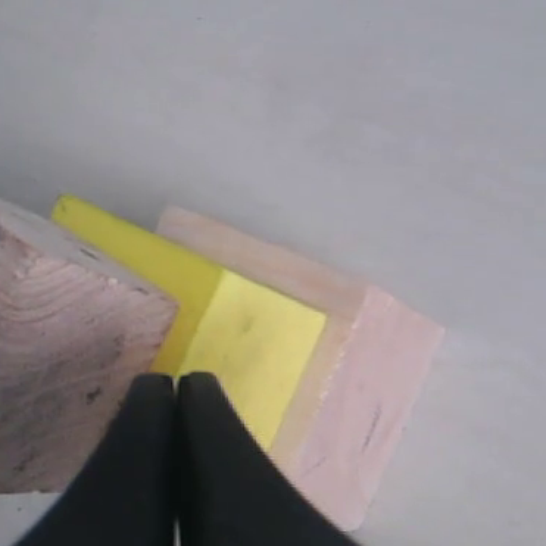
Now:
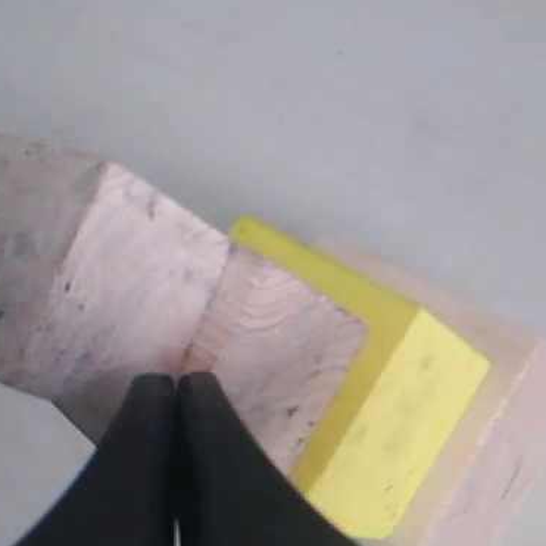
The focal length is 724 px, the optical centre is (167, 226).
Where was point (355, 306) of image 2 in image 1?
[164, 279]
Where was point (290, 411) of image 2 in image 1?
[91, 395]
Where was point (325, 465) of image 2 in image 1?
hidden
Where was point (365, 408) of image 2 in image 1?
hidden
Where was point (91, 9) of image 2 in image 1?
out of view
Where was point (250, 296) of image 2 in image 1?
[14, 286]
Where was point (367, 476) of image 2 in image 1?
hidden
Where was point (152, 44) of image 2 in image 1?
[16, 22]
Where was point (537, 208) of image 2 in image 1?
[389, 153]
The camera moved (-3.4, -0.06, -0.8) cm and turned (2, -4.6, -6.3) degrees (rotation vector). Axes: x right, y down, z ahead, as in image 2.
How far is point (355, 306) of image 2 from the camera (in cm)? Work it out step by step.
Match in image 1: (164, 279)
Lens distortion: small
With the camera's turn undone = (164, 279) rotated by (-2, 4.6, 6.3) degrees = (215, 307)
Shift in x = 215 - 355 = -140 px
Pixels from centre = 215 - 167 = 48 px
Depth = (focal length * move right - pixels from centre * move ahead) / shift = (724 * (-3.4) - 48 * (-0.8)) / (-140) = (-2461.6 - (-38.4)) / (-140) = -2423.2 / (-140) = 17.3 cm
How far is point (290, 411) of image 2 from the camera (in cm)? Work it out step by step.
Match in image 1: (91, 395)
Lens distortion: small
With the camera's turn undone = (91, 395) rotated by (-2, 4.6, 6.3) degrees = (129, 414)
Shift in x = 129 - 290 = -161 px
Pixels from centre = 129 - 167 = -38 px
Depth = (focal length * move right - pixels from centre * move ahead) / shift = (724 * (-3.4) - (-38) * (-0.8)) / (-161) = (-2461.6 - 30.4) / (-161) = -2492 / (-161) = 15.5 cm
